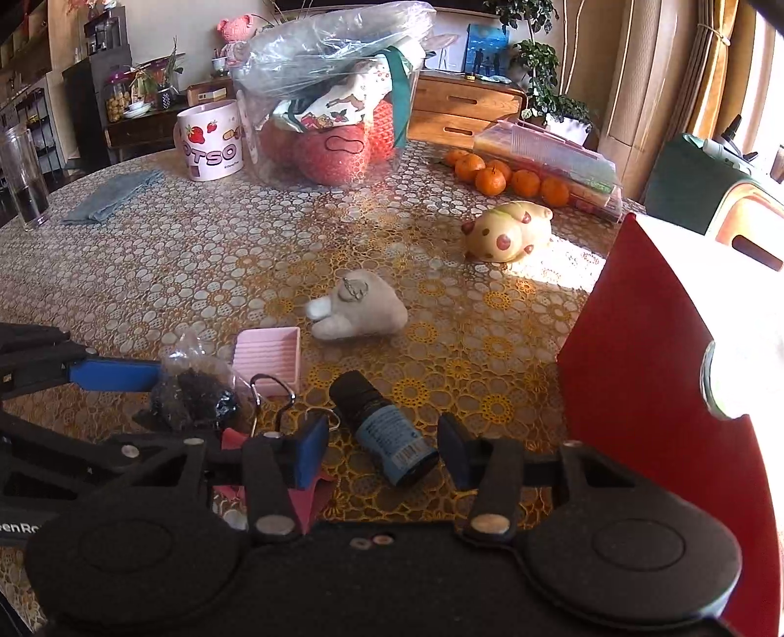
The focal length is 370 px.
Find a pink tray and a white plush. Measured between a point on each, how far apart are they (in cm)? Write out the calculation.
Pink tray: pixel (270, 350), depth ≈ 20.8 cm
White plush: pixel (360, 308), depth ≈ 20.8 cm
Offset across the image ≈ 5.9 cm
Depth offset = 20.8 − 20.8 = 0.0 cm
Total distance = √(offset across the image² + depth offset²) = √(5.9² + 0.0²) = 5.9 cm
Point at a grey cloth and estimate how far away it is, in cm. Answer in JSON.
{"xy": [99, 207], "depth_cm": 35.4}
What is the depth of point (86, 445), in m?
0.089
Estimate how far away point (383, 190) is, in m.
0.369
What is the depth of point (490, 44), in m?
1.271
